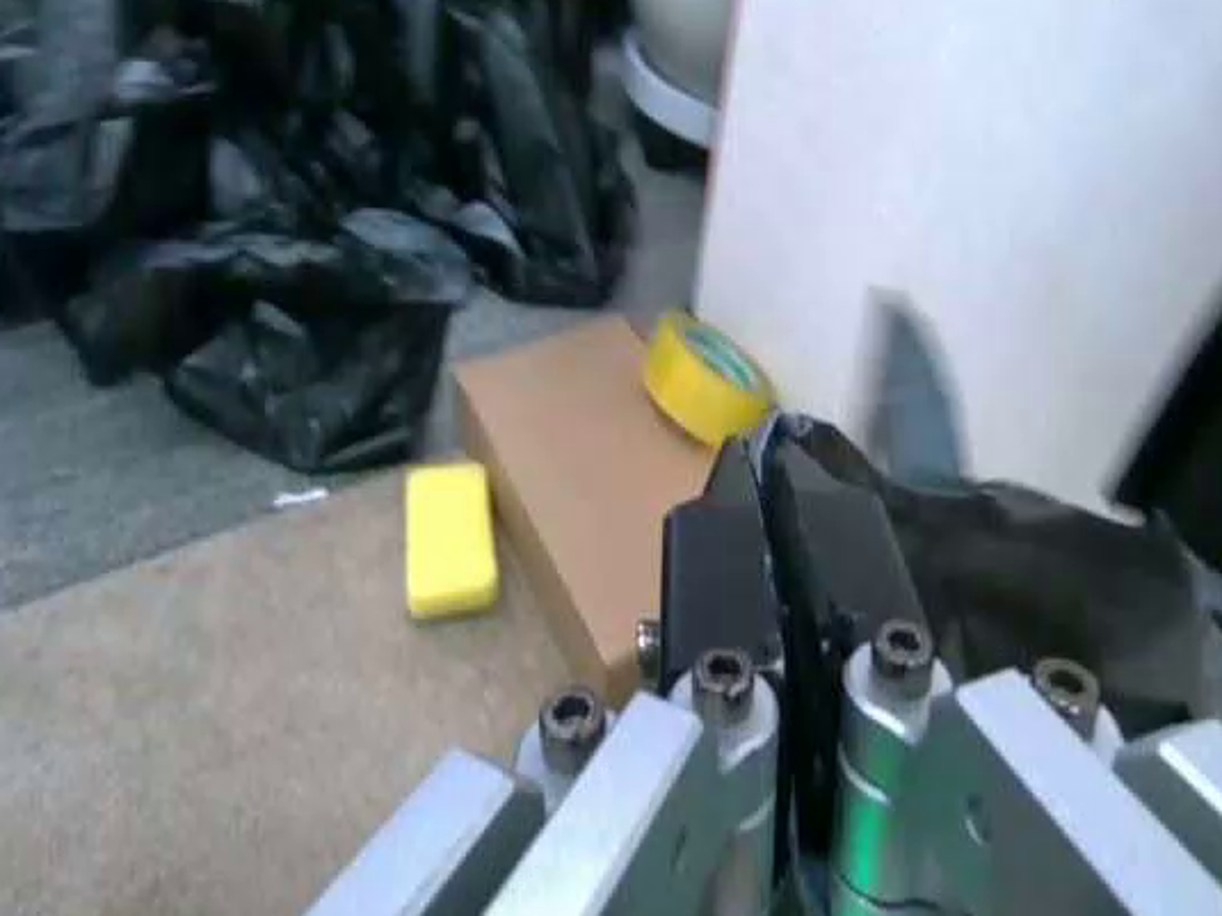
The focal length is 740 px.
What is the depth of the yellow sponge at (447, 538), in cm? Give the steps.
Physical span ≈ 6.8 cm
Opposite edges: (404, 541), (495, 536)
Span in pixels = √((495 - 404)² + (541 - 536)²) = 91 px
Distance = focal length × physical span / span in pixels = 740 × 6.8 / 91 = 55.3 cm
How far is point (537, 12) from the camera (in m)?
0.857
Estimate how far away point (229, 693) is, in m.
0.490
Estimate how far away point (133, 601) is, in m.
0.519
